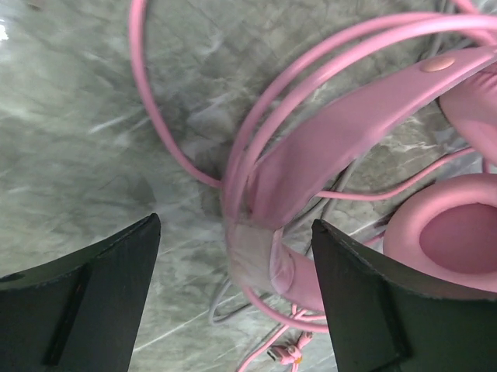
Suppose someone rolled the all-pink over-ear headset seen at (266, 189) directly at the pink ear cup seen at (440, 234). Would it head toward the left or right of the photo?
right
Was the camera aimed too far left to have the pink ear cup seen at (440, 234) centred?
yes
